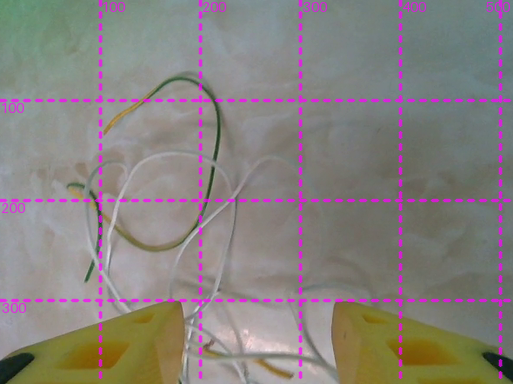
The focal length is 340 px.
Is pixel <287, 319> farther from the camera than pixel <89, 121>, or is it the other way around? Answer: pixel <89, 121>
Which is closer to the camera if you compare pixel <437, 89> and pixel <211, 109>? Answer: pixel <437, 89>
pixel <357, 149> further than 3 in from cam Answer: yes
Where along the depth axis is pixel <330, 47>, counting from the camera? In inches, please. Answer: 5.0 in
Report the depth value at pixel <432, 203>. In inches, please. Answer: 4.4 in
